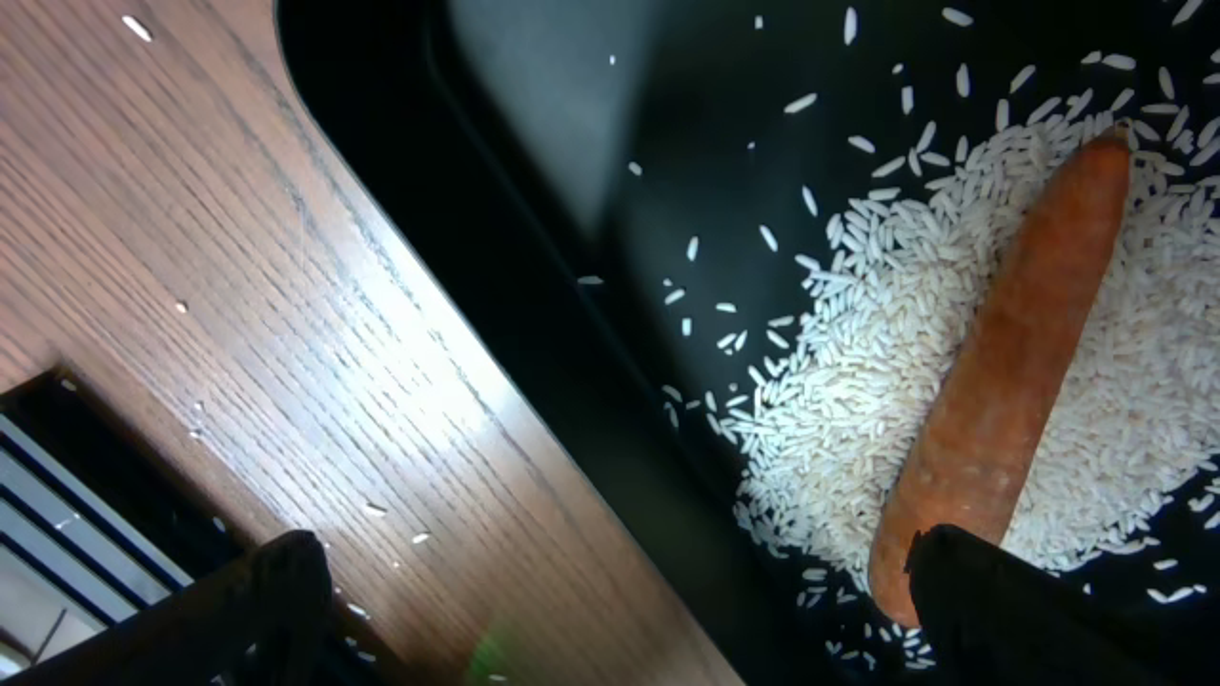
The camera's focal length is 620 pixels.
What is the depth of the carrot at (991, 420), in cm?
14.9
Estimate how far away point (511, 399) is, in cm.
18.2
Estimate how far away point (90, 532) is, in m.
0.200
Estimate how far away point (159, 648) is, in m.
0.063
